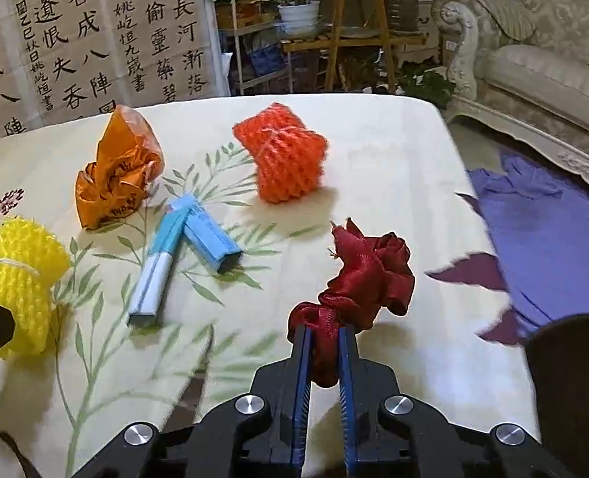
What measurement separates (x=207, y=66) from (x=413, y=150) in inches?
41.41

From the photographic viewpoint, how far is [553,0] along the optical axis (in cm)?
122.4

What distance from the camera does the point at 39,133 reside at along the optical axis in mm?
431

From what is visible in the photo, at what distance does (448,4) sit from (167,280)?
168.8cm

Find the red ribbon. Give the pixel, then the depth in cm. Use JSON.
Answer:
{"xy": [372, 268], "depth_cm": 12.9}

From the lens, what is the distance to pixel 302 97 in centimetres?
37.6

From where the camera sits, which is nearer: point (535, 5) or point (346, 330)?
point (346, 330)

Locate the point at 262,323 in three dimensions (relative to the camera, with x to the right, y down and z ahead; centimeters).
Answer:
(-1.6, 4.1, 17.3)

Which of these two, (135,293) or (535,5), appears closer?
(135,293)

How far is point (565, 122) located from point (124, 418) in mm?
1601

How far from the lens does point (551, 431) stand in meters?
0.239

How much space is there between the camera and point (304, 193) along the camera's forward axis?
0.795 ft

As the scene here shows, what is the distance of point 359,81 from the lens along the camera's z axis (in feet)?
4.465

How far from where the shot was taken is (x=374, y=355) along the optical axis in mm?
153

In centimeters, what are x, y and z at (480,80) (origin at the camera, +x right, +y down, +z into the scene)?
(81.3, -72.0, 133.3)

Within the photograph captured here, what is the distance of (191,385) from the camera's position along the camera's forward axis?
15.1 cm

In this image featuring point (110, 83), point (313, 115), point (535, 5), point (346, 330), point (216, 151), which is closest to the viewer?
point (346, 330)

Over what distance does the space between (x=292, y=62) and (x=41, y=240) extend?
159.3cm
